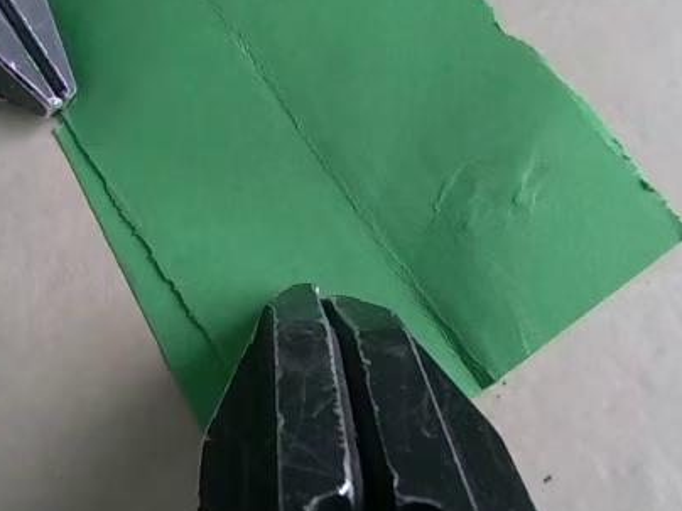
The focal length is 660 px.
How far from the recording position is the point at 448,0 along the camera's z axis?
0.13 meters

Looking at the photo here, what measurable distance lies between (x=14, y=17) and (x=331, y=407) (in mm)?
82

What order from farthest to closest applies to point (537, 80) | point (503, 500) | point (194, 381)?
point (537, 80), point (194, 381), point (503, 500)

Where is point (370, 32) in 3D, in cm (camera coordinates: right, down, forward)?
(0.5, -4.2, 12.4)

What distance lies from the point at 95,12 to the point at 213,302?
2.51 inches

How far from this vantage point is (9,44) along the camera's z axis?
0.327 feet

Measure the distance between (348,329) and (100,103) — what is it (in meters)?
0.06

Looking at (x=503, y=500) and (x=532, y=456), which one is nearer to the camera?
(x=503, y=500)

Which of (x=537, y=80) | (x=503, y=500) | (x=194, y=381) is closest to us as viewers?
(x=503, y=500)

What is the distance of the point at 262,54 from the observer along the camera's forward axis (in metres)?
0.12

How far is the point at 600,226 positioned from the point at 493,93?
30 mm

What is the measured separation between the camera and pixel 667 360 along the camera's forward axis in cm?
10.6

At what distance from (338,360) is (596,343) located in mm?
50

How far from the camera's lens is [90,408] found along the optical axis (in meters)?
0.09

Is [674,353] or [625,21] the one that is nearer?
[674,353]

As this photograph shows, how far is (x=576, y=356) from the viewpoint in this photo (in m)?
0.10

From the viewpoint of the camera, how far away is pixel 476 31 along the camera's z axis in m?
0.12

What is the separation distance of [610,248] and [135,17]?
3.71 inches

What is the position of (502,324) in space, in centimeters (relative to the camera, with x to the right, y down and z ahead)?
(2.5, 1.1, 10.5)

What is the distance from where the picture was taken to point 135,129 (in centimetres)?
11.2

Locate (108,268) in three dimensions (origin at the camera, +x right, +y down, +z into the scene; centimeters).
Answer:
(-3.7, 0.2, 10.3)

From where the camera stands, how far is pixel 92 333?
0.10 meters
